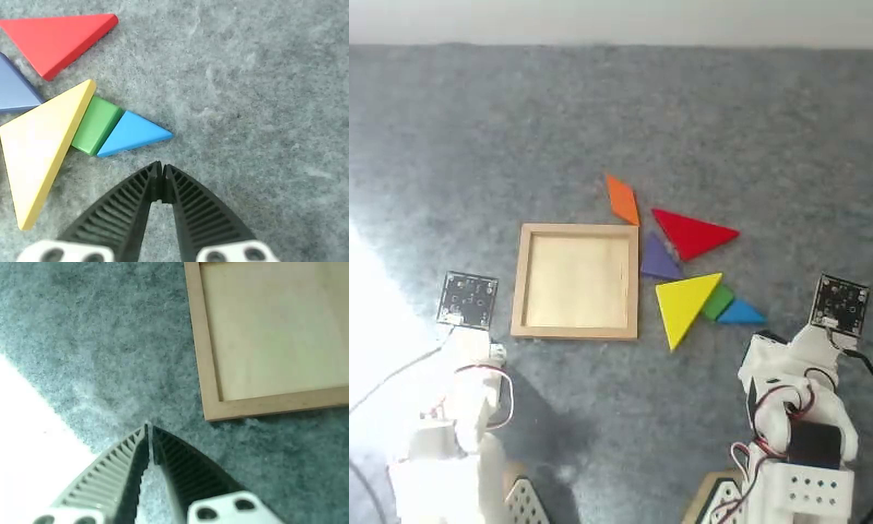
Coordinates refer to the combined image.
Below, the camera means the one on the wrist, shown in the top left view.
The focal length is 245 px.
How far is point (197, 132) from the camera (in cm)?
15.4
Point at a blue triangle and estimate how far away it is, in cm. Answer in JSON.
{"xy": [132, 133], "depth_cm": 14.8}
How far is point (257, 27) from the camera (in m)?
0.164
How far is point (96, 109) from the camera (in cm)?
15.3
